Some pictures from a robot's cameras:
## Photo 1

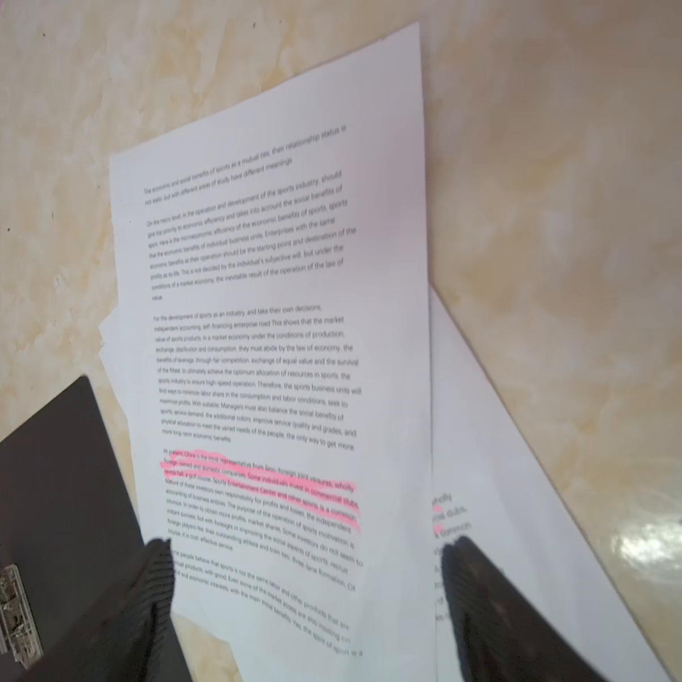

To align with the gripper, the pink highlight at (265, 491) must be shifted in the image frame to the right.
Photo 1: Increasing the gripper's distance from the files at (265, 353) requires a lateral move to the right.
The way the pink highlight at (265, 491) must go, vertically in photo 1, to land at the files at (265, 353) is up.
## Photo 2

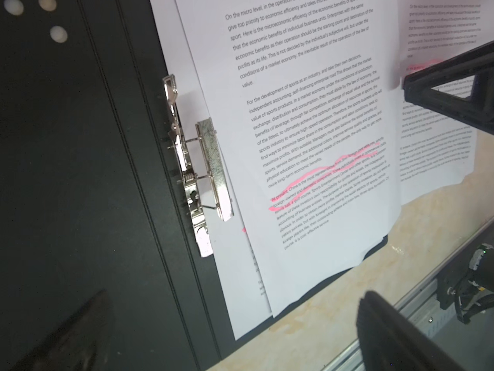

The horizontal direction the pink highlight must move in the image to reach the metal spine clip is left.
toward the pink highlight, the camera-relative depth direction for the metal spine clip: farther
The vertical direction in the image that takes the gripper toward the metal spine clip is up.
